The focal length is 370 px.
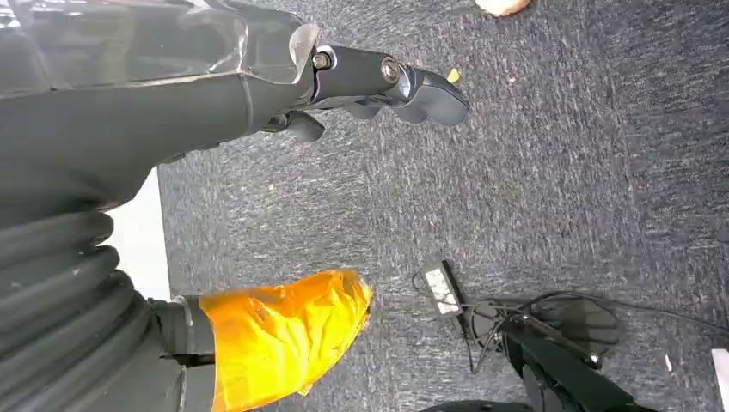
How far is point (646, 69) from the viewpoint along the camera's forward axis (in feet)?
1.875

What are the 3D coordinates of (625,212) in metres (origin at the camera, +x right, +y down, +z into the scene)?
(0.411, 0.007, 0.589)

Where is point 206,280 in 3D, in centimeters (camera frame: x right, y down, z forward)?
(-50.4, 22.3, 113.0)

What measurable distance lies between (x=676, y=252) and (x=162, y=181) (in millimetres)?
1381

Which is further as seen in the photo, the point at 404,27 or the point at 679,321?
the point at 404,27

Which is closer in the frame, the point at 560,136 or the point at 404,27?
the point at 560,136

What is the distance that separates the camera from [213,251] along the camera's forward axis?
1.111 meters

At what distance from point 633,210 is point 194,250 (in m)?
1.144

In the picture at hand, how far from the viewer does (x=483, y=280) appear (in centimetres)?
70.5

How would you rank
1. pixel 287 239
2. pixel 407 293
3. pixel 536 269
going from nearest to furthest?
pixel 536 269 → pixel 407 293 → pixel 287 239

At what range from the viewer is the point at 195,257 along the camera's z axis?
3.805 ft

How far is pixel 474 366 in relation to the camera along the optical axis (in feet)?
2.347

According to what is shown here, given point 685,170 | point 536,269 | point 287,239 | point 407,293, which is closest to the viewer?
point 685,170

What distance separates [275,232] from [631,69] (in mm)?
828

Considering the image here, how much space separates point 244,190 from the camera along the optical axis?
103.8 cm

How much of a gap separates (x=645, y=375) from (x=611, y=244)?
21.2 cm

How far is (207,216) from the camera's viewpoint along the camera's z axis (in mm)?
1126

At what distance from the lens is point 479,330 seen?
0.702 m

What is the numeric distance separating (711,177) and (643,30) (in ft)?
0.816

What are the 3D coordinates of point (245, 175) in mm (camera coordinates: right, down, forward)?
(-351, -92, 1034)

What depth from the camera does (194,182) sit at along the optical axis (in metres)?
1.158

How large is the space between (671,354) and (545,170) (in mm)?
344

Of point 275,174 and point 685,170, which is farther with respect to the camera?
point 275,174
